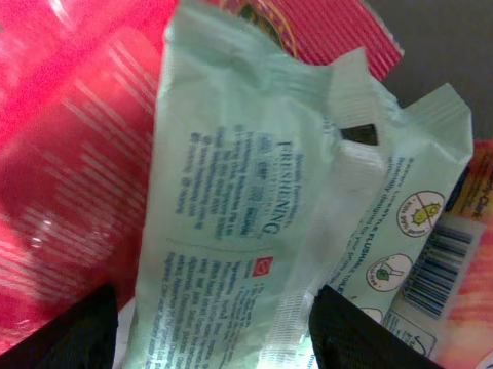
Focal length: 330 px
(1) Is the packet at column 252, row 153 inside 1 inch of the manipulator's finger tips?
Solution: no
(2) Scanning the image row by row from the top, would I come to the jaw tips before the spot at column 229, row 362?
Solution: yes
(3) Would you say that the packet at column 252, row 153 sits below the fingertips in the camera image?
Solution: no
